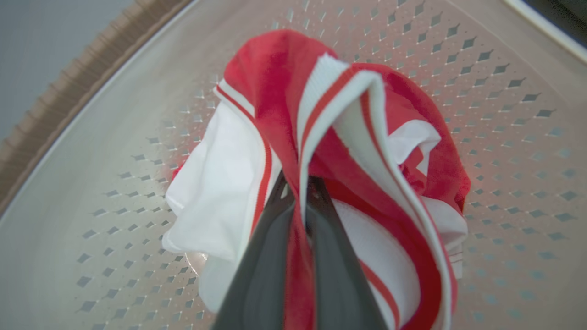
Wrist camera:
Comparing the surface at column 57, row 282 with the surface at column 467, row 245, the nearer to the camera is the surface at column 57, row 282.
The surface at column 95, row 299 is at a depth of 0.12 m.
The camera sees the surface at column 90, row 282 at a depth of 0.12 m.
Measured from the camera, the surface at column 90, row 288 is 0.11 m away.
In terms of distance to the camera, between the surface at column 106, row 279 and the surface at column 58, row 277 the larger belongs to the surface at column 106, row 279.
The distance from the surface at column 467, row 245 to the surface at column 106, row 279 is 0.25 m.
